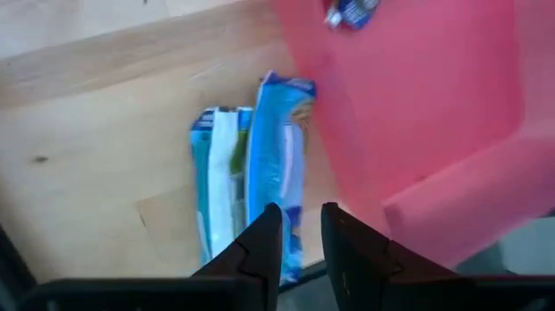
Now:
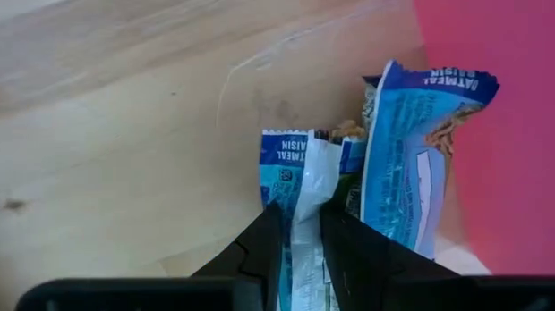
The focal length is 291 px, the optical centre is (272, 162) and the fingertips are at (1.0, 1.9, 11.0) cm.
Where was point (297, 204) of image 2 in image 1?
[210, 154]
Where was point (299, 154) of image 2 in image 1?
[212, 122]
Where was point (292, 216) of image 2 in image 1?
[208, 162]
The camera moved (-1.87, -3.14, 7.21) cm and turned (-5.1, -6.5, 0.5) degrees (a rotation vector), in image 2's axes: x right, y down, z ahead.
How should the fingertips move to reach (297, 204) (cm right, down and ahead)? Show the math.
In image 1: (210, 154)
Lens distortion: small
Without the rotation = (210, 154) rotated by (5.1, 6.5, -0.5) degrees = (243, 129)
Disparity in y = 129 - 204 = -75 px
Pixels from centre = 129 - 162 = -33 px
Depth = (focal length * move down - pixels from centre * move ahead) / disparity = (291 * (-3.14) - (-33) * 7.21) / (-75) = (-913.74 - (-237.93)) / (-75) = -675.81 / (-75) = 9.0 cm
Right of the camera = (x - centre x) * depth / focal length = (297 - 272) * 9.0 / 291 = 0.8 cm
Down from the camera = (y - centre y) * depth / focal length = (204 - 162) * 9.0 / 291 = 1.3 cm
Offset = (right, down, depth) - fingertips = (0.8, 1.3, 9.0) - (1.0, 1.9, 11.0) = (-0.2, -0.6, -2.0) cm
Between the fingers? maybe
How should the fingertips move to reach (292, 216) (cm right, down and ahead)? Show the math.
In image 1: (208, 162)
Lens distortion: small
Without the rotation = (208, 162) rotated by (5.1, 6.5, -0.5) degrees = (242, 137)
Disparity in y = 137 - 216 = -79 px
Pixels from centre = 137 - 162 = -25 px
Depth = (focal length * move down - pixels from centre * move ahead) / disparity = (291 * (-3.14) - (-25) * 7.21) / (-79) = (-913.74 - (-180.25)) / (-79) = -733.49 / (-79) = 9.3 cm
Right of the camera = (x - centre x) * depth / focal length = (292 - 272) * 9.3 / 291 = 0.6 cm
Down from the camera = (y - centre y) * depth / focal length = (216 - 162) * 9.3 / 291 = 1.7 cm
Offset = (right, down, depth) - fingertips = (0.6, 1.7, 9.3) - (1.0, 1.9, 11.0) = (-0.4, -0.2, -1.7) cm
Between the fingers? yes
